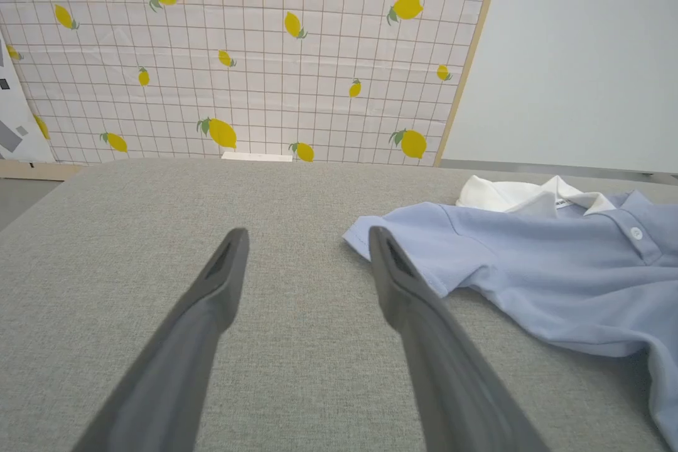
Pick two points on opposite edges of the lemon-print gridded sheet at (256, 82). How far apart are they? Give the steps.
Actual size ~ 124.4 cm
Opposite edges: (21, 82), (458, 82)
Apparent size = 458 - 21 = 437 px
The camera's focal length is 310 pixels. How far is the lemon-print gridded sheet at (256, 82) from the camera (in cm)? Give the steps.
Depth = focal length * actual size / apparent size = 310 * 124.4 / 437 = 88.2 cm
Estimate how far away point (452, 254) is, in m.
0.257
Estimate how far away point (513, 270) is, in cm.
24.6
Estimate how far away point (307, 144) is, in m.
0.948
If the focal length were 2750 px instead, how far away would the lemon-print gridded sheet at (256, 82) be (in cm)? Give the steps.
Depth = focal length * actual size / apparent size = 2750 * 124.4 / 437 = 782.8 cm
